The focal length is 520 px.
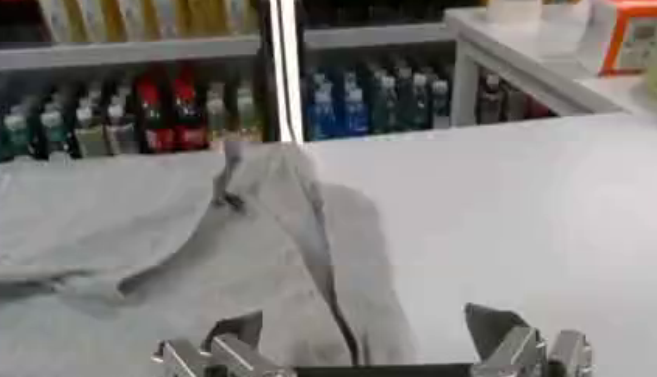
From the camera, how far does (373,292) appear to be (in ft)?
0.972

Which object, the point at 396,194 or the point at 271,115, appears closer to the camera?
the point at 396,194

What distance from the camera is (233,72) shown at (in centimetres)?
134.3

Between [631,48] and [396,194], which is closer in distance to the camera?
[396,194]

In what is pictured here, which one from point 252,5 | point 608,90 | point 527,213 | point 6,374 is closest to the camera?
point 6,374

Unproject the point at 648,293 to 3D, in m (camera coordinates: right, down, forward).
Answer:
(0.187, 0.061, 0.286)

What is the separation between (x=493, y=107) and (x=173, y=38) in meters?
0.787

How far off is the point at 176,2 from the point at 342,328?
100.9 centimetres

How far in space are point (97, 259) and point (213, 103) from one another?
923mm

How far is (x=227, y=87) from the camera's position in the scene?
1.325 metres

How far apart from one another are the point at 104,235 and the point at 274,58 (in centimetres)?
78.7

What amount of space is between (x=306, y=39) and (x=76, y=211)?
2.864 feet

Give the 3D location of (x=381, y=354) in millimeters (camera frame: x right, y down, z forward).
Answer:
(27, 84, 254)

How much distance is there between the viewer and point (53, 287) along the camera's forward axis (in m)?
0.309

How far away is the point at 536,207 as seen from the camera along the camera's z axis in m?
0.373

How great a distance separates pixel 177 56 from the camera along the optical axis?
1137mm

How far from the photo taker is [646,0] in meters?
0.625

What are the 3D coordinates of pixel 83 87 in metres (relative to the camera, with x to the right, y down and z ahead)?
(-0.621, -0.254, 1.346)

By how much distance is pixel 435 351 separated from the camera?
25.5 centimetres

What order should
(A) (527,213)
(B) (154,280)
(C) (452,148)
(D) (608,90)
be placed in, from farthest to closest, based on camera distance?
(D) (608,90), (C) (452,148), (A) (527,213), (B) (154,280)

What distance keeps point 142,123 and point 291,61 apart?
39.3cm

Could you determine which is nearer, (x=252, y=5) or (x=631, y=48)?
(x=631, y=48)

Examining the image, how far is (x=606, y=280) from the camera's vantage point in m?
0.298
